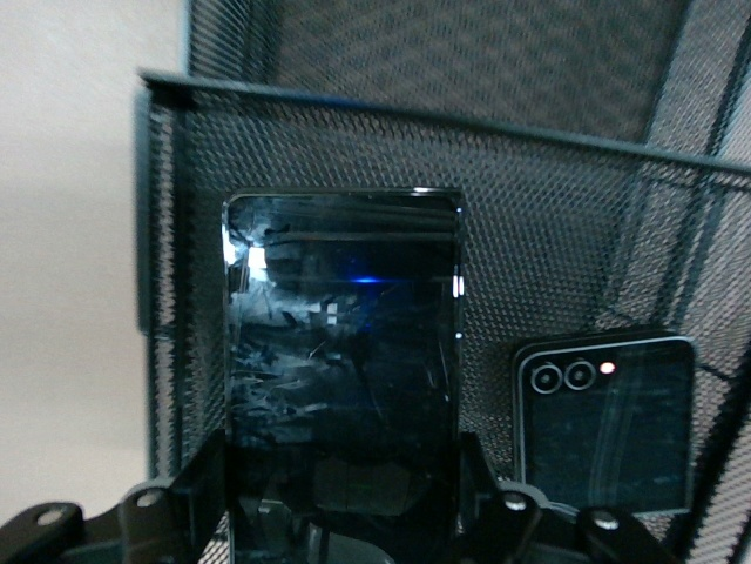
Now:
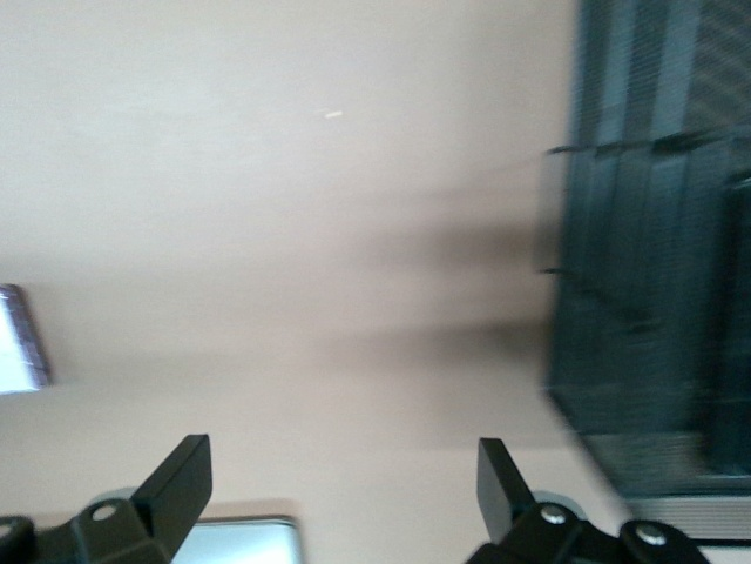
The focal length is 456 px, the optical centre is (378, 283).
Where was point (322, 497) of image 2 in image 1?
out of view
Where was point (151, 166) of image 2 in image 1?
out of view
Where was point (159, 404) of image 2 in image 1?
out of view
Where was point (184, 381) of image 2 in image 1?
out of view
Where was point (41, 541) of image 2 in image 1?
on the gripper
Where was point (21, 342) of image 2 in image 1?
out of view
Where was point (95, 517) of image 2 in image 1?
on the gripper
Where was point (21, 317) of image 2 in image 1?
out of view
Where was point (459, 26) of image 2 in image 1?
out of view
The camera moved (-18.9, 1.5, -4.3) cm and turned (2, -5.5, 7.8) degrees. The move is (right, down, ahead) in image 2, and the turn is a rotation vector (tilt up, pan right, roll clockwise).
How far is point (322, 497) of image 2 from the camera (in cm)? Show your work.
Match in image 1: out of view, so can't triangulate
Depth ≈ 40.0 cm
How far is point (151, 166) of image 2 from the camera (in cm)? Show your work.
Match in image 1: out of view, so can't triangulate
Depth ≈ 33.0 cm
